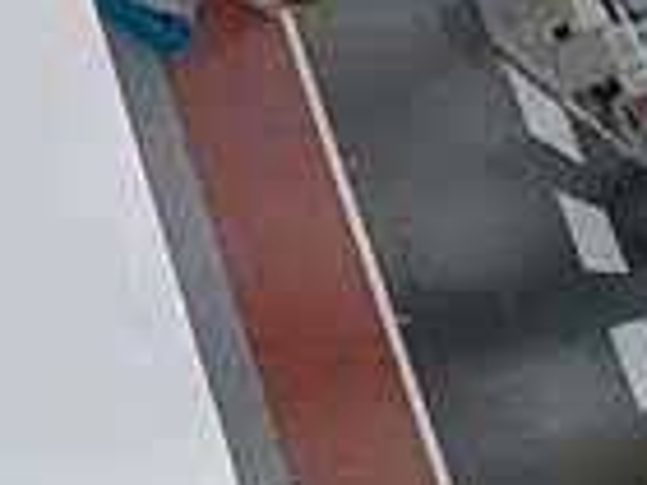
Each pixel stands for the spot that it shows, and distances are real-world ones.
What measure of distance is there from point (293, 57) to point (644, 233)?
7.590 metres

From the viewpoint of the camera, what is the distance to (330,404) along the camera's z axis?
2.489m

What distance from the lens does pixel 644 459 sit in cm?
576.4

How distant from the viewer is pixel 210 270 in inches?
85.66

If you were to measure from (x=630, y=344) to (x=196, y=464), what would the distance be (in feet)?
22.271

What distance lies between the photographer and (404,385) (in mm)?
2999

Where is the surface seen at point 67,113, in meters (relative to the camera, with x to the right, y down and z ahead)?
(-0.111, -0.056, 0.427)

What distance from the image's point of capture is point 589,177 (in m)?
8.123

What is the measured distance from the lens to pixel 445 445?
3112mm

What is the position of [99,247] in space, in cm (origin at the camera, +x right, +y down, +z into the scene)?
(-9.2, 0.1, 41.2)

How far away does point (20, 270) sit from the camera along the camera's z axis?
365mm

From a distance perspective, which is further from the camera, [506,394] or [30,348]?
[506,394]

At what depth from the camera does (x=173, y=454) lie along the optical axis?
1.340ft

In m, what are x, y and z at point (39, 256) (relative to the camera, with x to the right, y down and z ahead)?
(-0.107, 0.005, 0.377)

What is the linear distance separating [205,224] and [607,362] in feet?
13.947

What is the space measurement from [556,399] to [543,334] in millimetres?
344

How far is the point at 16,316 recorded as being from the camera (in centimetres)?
35.4

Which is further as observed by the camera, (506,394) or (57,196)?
(506,394)

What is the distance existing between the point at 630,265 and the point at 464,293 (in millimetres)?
4807

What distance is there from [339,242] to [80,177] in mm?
2530
